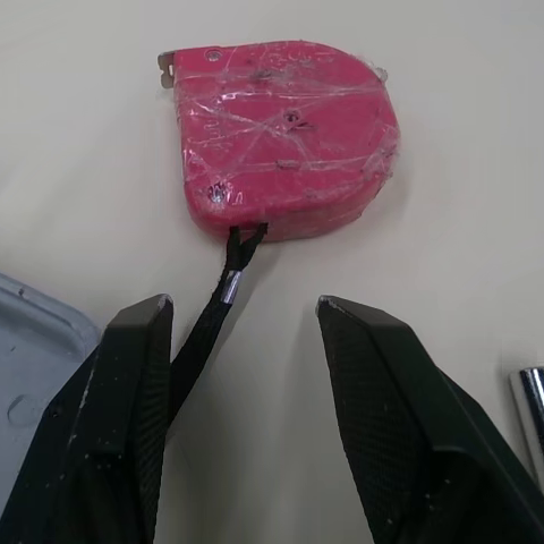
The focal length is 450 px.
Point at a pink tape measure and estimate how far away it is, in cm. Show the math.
Pixel: (286, 136)
Endpoints: (181, 150), (398, 127)
Apparent span = √((398 − 181)² + (150 − 127)²) = 218 px
Real span ≈ 5.6 cm
Distance = focal length × real span ÷ apparent span = 450 × 5.6 ÷ 218 = 11.6 cm
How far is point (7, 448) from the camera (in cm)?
9.3
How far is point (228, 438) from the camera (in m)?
0.095
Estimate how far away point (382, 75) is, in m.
0.128
